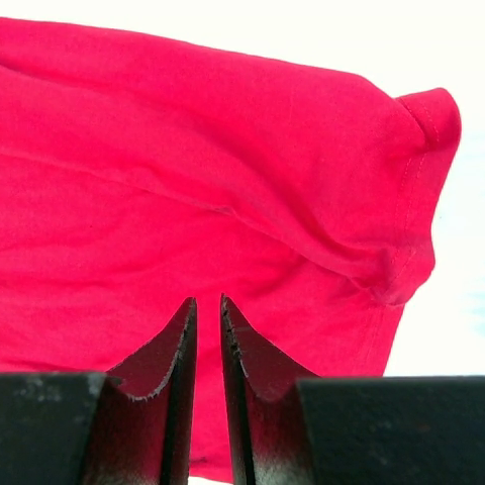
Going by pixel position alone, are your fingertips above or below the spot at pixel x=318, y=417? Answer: Above.
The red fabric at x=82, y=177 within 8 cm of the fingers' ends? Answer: No.
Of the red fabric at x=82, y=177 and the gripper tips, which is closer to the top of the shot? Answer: The red fabric at x=82, y=177.
